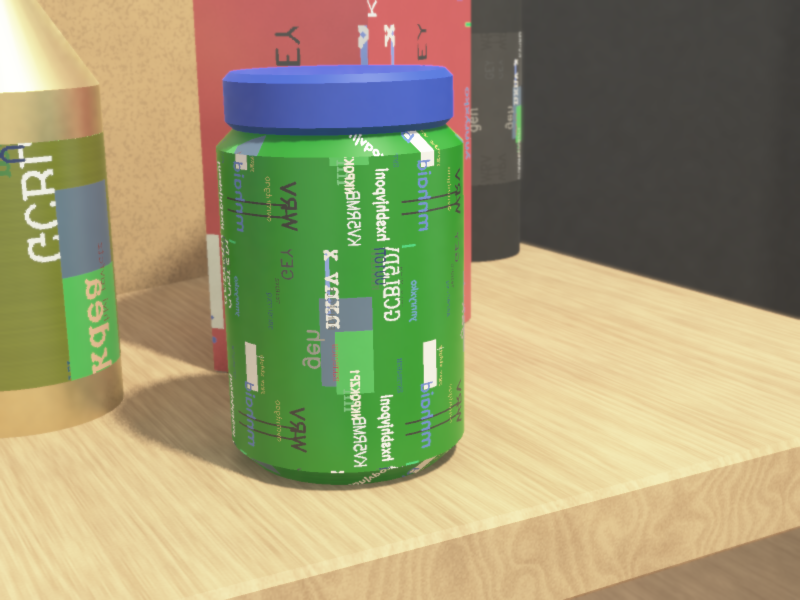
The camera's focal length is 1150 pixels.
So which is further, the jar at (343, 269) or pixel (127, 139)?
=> Pixel (127, 139).
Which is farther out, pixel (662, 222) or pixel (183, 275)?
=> Pixel (662, 222).
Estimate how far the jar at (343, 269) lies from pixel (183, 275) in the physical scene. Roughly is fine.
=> ~11 inches.
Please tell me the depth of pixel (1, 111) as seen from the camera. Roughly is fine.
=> ~13 inches.
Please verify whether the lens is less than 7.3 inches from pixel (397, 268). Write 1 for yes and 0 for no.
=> 0
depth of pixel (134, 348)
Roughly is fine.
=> ~18 inches.
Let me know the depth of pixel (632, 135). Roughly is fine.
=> ~116 inches.
